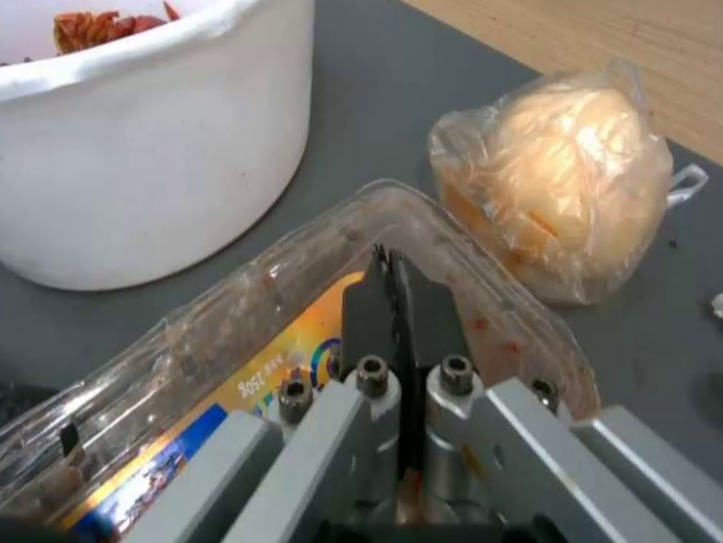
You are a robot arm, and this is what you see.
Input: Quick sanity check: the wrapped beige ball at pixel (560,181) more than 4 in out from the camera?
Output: yes
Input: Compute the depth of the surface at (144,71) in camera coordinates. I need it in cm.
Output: 11.9 cm
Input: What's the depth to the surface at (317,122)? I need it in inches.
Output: 9.7 in
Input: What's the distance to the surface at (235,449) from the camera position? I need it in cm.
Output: 7.0 cm
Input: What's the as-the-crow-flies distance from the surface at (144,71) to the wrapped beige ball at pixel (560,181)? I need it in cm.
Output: 15.3 cm
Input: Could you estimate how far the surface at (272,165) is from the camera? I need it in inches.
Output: 7.6 in
